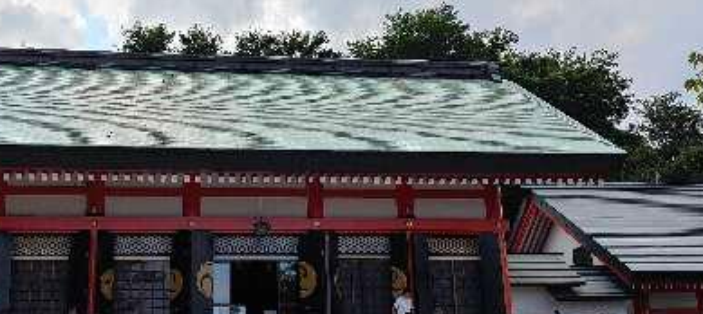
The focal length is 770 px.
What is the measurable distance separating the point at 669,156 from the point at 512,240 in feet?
53.0

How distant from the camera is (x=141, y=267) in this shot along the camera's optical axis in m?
17.1

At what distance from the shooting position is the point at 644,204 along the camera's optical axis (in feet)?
91.0

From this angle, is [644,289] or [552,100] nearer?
[644,289]

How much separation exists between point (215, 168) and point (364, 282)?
438cm

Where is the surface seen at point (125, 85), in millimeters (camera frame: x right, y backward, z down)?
(-6589, -22191, -2088)

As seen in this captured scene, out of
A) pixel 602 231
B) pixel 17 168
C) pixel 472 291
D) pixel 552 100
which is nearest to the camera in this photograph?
pixel 17 168

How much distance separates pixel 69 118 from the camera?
59.8ft

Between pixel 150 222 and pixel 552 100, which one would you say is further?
pixel 552 100

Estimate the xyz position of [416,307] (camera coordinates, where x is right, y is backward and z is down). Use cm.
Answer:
(146, -1755, 342)

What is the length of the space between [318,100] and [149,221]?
719cm

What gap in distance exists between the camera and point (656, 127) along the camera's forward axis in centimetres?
4903

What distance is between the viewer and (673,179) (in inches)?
1515

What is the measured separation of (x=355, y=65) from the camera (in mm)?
25466

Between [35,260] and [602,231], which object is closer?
[35,260]

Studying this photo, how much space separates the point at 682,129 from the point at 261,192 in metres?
38.2

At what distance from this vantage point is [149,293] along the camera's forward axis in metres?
17.0

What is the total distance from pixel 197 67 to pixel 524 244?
14.5m

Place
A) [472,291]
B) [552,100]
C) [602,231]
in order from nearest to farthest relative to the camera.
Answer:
[472,291], [602,231], [552,100]

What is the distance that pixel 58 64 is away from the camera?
23.3m

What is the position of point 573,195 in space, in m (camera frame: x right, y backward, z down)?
(8.00, -28.64, 1.42)

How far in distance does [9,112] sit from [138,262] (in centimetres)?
510

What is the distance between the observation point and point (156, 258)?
17086 mm
